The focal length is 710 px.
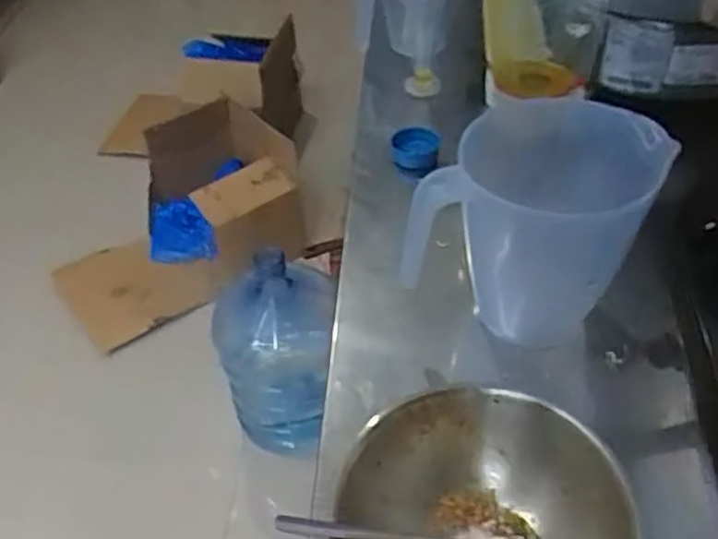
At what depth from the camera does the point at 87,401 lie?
194.1 cm

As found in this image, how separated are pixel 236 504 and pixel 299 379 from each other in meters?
0.367

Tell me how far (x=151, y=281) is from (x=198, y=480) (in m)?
0.553

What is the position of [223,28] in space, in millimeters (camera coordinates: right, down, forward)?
(-482, -861, 2549)

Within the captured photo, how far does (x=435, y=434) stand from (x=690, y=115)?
0.579 metres

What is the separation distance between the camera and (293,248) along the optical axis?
1774mm

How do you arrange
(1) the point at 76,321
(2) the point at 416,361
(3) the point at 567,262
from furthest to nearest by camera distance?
1. (1) the point at 76,321
2. (2) the point at 416,361
3. (3) the point at 567,262

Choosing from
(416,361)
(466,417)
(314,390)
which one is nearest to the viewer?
(466,417)

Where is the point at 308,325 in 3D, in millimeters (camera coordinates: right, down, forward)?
(-100, 111, 1419)

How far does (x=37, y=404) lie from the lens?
200.3 cm

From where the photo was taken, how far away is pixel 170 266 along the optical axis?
1959 mm

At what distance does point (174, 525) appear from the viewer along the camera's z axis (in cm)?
166.8

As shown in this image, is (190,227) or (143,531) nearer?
(143,531)

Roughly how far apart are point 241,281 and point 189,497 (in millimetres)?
597

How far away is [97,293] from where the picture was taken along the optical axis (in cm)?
192.1

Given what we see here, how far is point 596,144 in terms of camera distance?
2.169 ft

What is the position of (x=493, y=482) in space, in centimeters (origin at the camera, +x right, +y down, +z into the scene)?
(10.1, 16.1, 54.0)

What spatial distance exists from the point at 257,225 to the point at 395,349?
112.1cm

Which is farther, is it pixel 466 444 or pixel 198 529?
pixel 198 529

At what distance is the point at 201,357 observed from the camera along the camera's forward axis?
1.827m

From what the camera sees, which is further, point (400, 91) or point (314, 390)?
point (314, 390)

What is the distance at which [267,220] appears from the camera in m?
1.800

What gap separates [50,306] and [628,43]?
5.360 ft
